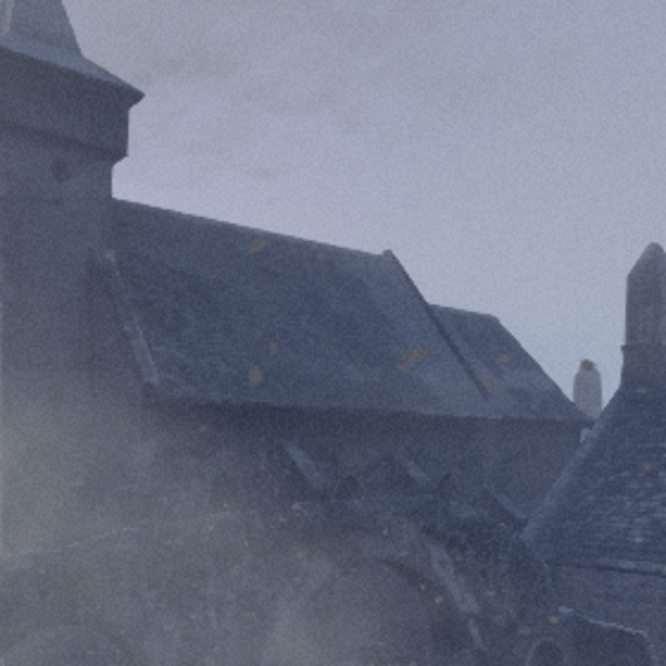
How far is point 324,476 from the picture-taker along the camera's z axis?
68.1 ft

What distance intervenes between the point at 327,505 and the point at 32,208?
10355mm

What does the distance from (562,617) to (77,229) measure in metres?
15.6

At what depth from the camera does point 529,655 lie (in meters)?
18.2

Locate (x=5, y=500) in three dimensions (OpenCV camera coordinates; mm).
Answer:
(-7725, 3906, 16645)

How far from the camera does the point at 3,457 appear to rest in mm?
16816

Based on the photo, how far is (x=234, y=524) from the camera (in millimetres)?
13724

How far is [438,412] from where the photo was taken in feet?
78.2

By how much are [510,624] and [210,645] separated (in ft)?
26.8

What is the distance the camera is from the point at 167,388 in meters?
17.0

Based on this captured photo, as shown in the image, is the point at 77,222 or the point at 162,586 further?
the point at 77,222

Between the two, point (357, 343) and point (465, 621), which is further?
point (357, 343)

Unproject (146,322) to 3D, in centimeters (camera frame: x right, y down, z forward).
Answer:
(-471, -25, 1889)

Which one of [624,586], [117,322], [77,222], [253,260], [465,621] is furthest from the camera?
[253,260]

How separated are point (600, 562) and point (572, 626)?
318 cm

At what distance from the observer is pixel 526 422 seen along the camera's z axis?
28.3 metres

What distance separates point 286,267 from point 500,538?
443 inches

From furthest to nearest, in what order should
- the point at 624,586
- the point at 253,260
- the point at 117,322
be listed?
1. the point at 253,260
2. the point at 624,586
3. the point at 117,322

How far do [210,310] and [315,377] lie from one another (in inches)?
136

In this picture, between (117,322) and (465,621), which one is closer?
(465,621)

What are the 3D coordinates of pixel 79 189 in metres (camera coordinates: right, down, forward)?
(-6.55, -3.65, 19.60)

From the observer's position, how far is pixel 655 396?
1077 inches

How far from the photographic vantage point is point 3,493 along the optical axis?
16.6 meters
